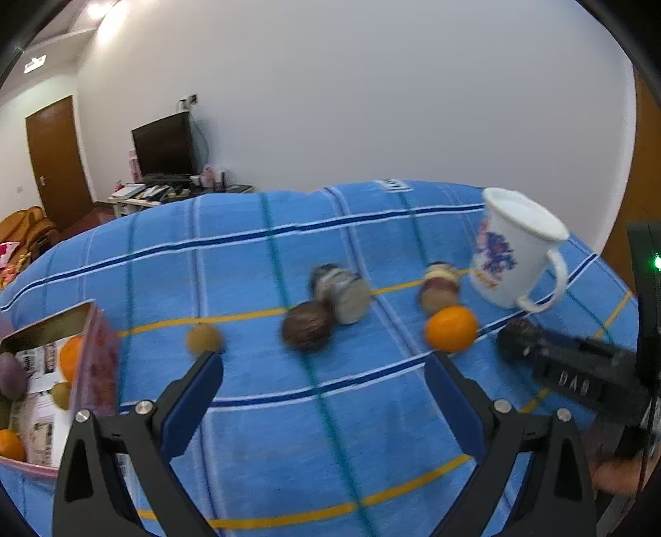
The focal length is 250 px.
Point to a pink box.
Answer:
(98, 364)

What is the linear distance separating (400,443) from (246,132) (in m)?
1.493

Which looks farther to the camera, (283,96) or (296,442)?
(283,96)

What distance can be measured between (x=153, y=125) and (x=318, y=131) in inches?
48.23

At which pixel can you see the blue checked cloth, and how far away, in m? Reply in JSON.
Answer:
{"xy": [331, 433], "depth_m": 0.130}

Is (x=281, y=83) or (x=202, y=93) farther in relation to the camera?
(x=202, y=93)

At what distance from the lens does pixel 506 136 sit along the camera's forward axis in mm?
704

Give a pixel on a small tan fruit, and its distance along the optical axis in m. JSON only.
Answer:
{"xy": [203, 338], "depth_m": 0.163}

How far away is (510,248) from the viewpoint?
0.174 m

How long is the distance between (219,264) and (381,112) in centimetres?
103.5

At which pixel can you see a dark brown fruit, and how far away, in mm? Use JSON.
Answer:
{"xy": [307, 331], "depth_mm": 166}

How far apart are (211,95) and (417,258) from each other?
158.1 cm

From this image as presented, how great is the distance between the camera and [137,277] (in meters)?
0.203

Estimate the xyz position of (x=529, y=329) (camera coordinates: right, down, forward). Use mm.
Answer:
(161, 36, 147)

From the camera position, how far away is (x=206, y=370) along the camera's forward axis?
0.091m

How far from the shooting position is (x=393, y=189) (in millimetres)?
271

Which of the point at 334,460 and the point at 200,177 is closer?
the point at 334,460

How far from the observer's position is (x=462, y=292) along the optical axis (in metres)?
0.228

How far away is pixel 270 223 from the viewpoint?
0.780 feet

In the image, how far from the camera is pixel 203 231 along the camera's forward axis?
226mm

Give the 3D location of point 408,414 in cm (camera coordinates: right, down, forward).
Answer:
(5.4, 8.3, 13.8)
